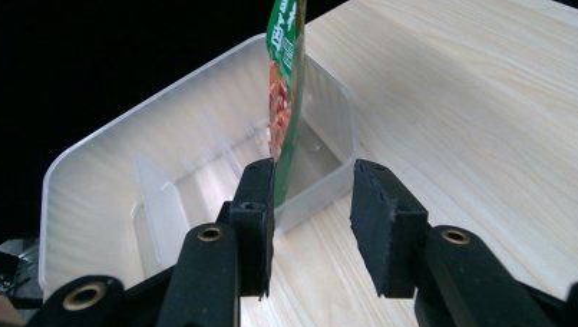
How far is point (346, 278) from where the picture was taken in m? Digits only.
Answer: 0.235
Let me check the distance from point (379, 131) to point (126, 99). (Unit: m) Digits only.
Answer: 0.846
Next: depth of point (27, 288) minus depth of point (441, 264). (Unit: m) Digits only.
Answer: 1.076
how far away is point (527, 36) from the camera in this shot
(Unit: m) Digits only.
Answer: 0.312
Which has the lower depth value, point (478, 167) or point (126, 99)?
Answer: point (478, 167)
Could you work out the distance between point (478, 167) and point (527, 36) in m? Digits only.
Answer: 0.167
